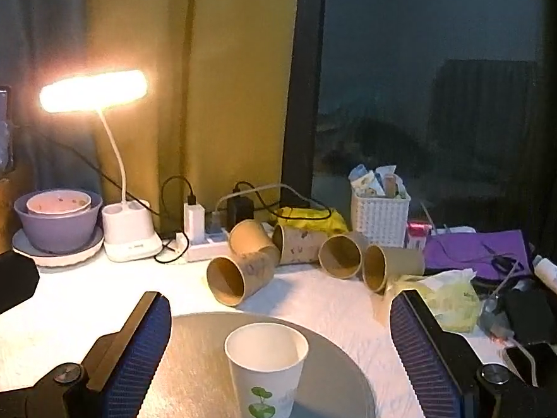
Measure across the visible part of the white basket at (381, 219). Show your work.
Physical span: about 10.2 cm
Edge pixels: (351, 217), (407, 223)
Apparent span = sqrt((407 - 351)^2 + (223 - 217)^2) = 56 px
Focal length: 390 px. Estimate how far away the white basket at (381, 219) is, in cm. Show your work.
Depth = focal length * physical span / apparent span = 390 * 10.2 / 56 = 71.0 cm
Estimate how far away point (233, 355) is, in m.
0.318
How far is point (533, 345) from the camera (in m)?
0.393
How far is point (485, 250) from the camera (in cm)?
62.2
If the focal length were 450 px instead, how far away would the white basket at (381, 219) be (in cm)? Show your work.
Depth = focal length * physical span / apparent span = 450 * 10.2 / 56 = 82.0 cm
